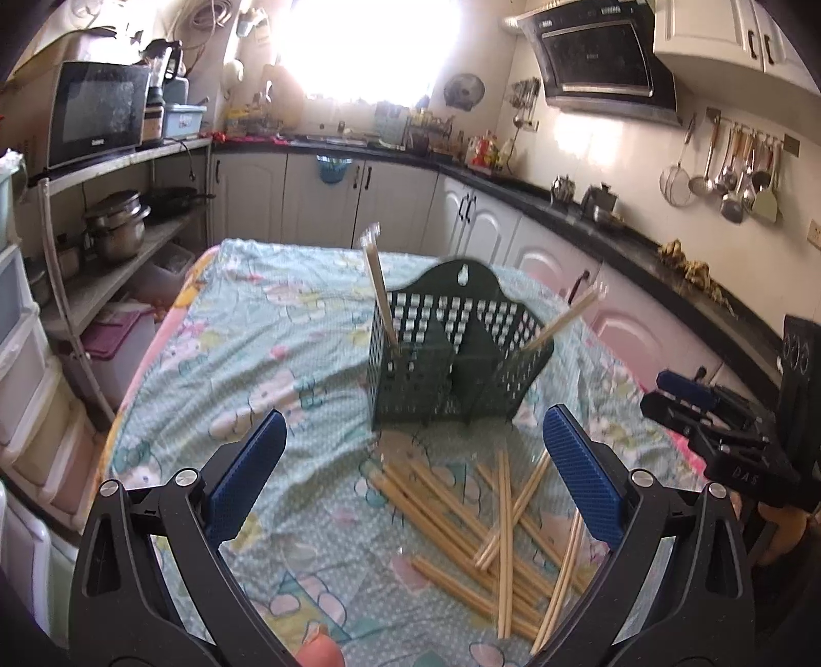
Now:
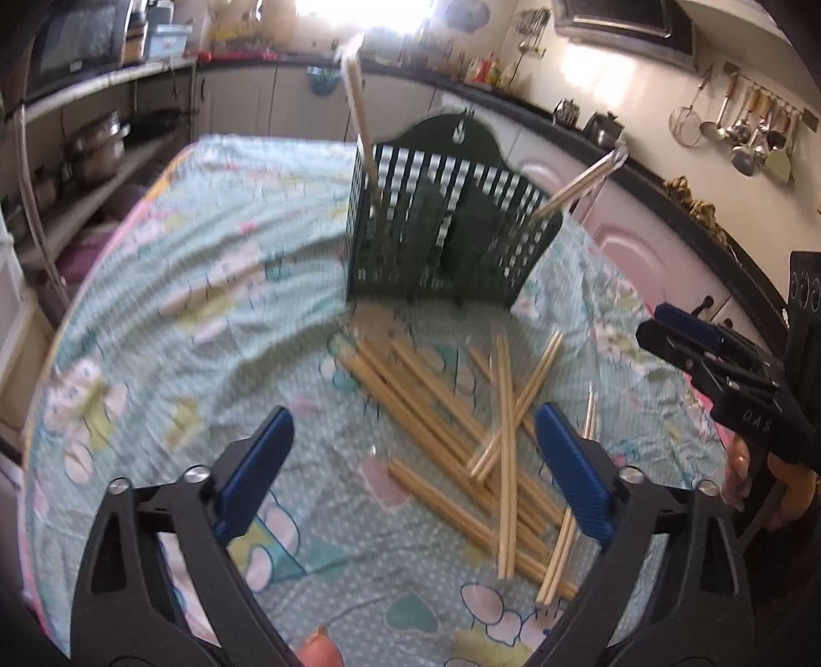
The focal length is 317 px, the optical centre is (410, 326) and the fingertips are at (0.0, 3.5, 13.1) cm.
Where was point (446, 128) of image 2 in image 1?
[451, 272]
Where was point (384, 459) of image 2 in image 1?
[409, 557]
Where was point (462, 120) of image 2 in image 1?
[465, 264]
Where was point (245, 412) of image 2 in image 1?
[297, 524]
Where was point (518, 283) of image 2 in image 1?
[518, 397]
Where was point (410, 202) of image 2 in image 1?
[422, 340]
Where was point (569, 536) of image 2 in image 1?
[559, 602]
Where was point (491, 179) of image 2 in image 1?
[492, 310]
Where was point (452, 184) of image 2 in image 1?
[458, 320]
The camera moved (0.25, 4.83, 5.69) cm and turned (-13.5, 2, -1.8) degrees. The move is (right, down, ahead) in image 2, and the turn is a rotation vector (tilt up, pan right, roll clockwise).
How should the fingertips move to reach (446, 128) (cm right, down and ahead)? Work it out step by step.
In image 1: (451, 272)
Lens distortion: too large to triangulate
Depth ~ 23.3 cm
Right of the camera ~ 3.1 cm
Down from the camera ~ -17.1 cm
From the fingertips = (right, down, depth) - fingertips = (3.1, -17.1, 23.3) - (0.0, 3.5, 13.1) = (3.1, -20.6, 10.2) cm
Between the fingers? no
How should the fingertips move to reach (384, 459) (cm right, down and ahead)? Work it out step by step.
In image 1: (409, 557)
Lens distortion: too large to triangulate
Depth ~ 18.1 cm
Right of the camera ~ -1.5 cm
Down from the camera ~ 8.1 cm
From the fingertips = (right, down, depth) - fingertips = (-1.5, 8.1, 18.1) - (0.0, 3.5, 13.1) = (-1.5, 4.6, 5.0) cm
Between the fingers? no
